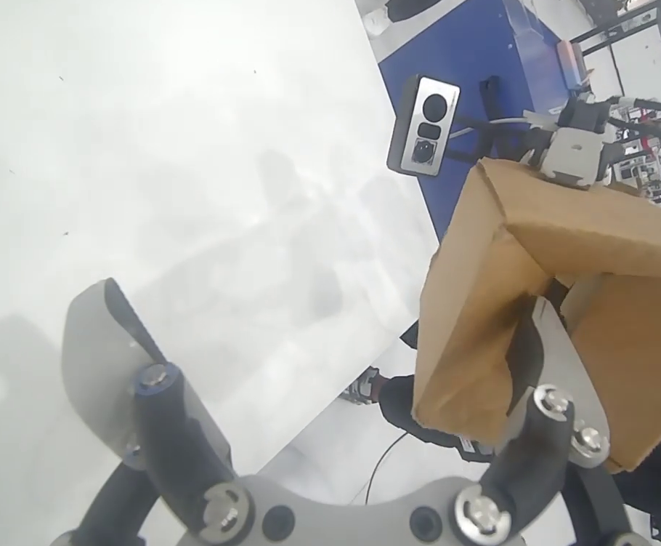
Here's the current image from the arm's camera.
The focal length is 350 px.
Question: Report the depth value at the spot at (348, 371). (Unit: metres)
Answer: 0.382

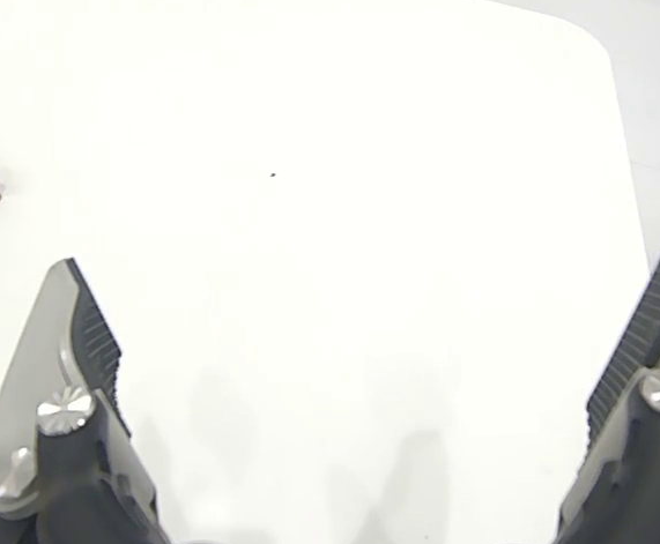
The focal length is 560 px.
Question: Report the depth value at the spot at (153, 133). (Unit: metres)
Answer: 0.336

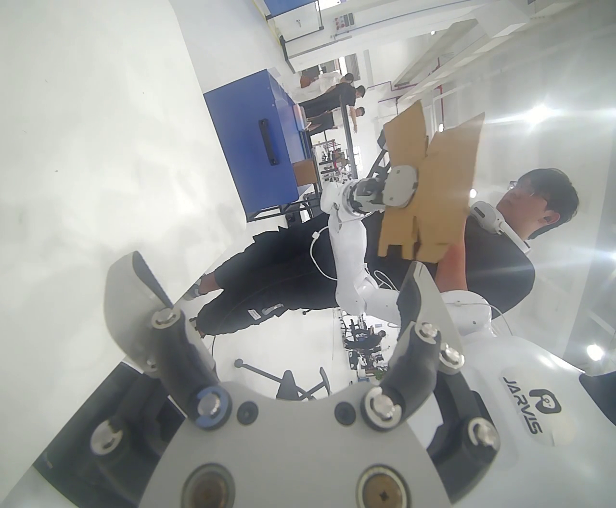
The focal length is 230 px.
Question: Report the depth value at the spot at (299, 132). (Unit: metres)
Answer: 1.151

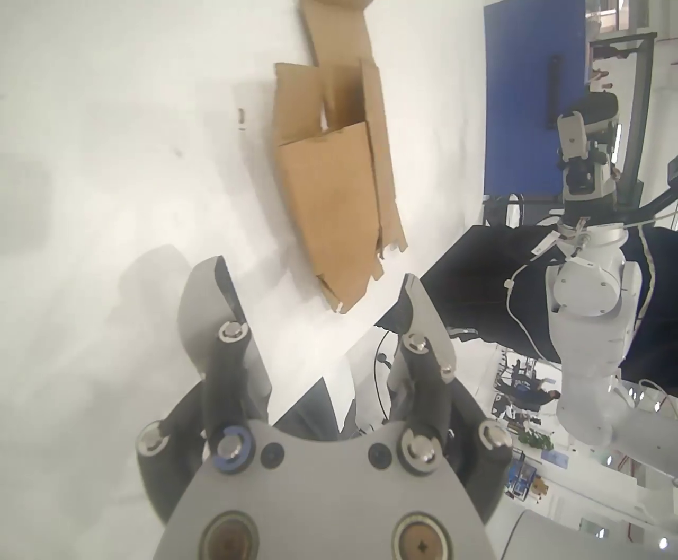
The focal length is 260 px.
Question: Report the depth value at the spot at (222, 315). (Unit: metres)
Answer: 0.094

